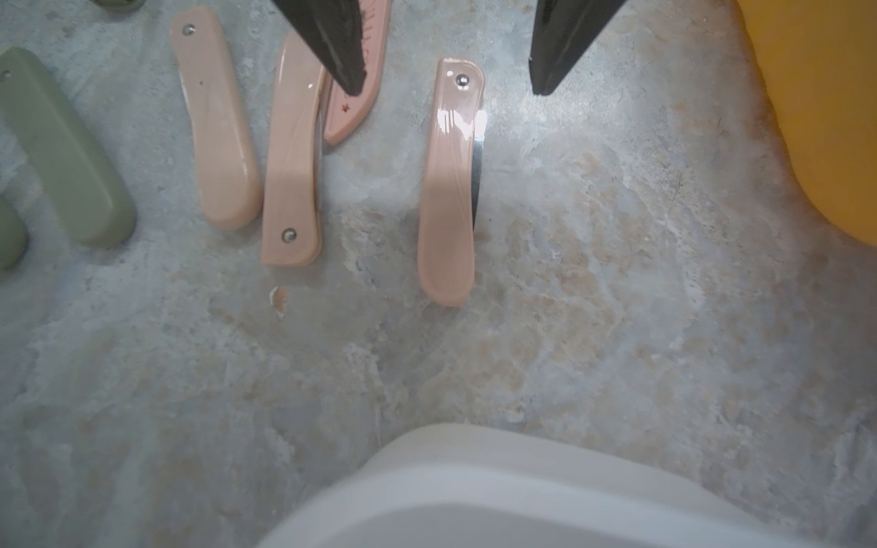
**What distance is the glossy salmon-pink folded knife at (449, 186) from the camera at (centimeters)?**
around 12.8 cm

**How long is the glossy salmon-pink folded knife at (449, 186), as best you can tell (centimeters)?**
around 10.2 cm

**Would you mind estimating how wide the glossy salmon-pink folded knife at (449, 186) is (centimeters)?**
around 2.3 cm

